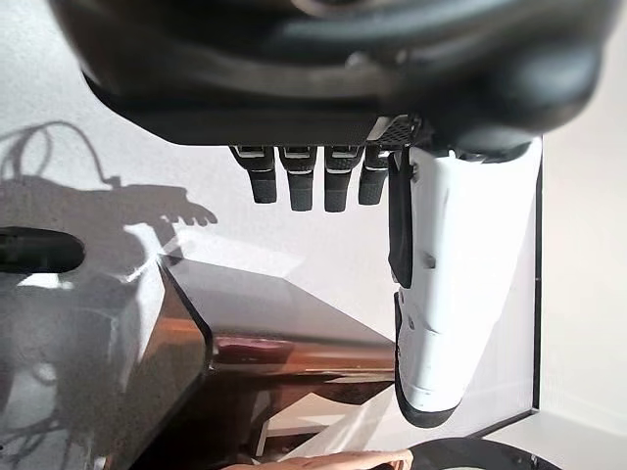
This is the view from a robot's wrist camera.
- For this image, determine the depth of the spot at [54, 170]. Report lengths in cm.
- The spot at [54, 170] sits about 49.4 centimeters away.
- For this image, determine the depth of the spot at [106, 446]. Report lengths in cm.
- The spot at [106, 446] sits about 53.8 centimeters away.
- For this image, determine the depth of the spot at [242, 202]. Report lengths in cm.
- The spot at [242, 202] sits about 68.1 centimeters away.
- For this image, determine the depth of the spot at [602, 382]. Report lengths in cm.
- The spot at [602, 382] sits about 124.6 centimeters away.
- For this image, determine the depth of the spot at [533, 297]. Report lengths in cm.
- The spot at [533, 297] sits about 148.9 centimeters away.
